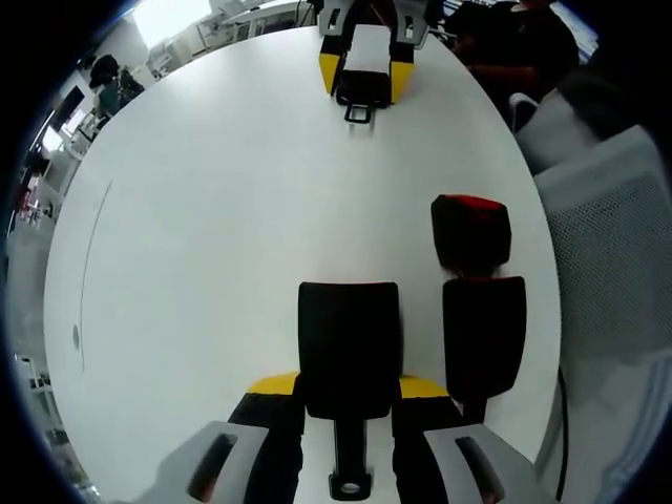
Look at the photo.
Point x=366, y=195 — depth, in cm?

Approx. 15.0 cm

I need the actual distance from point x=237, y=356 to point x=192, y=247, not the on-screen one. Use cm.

Approx. 9.1 cm

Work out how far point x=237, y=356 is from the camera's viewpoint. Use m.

Approx. 0.127 m

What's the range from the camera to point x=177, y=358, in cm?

Approx. 12.5 cm

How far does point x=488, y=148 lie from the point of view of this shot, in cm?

Approx. 16.4 cm

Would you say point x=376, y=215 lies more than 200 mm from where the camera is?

No

